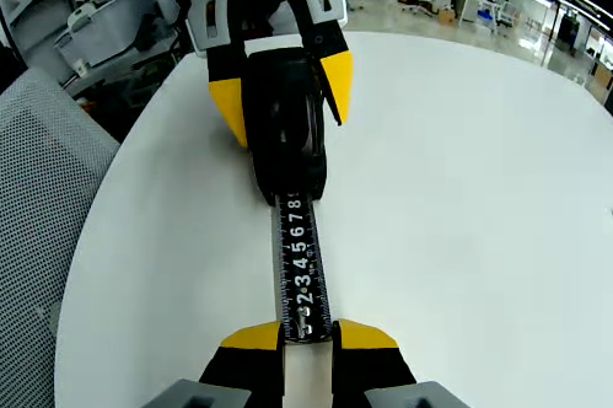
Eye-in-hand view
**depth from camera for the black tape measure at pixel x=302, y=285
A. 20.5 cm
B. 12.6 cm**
B

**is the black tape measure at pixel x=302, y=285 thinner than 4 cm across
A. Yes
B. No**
A

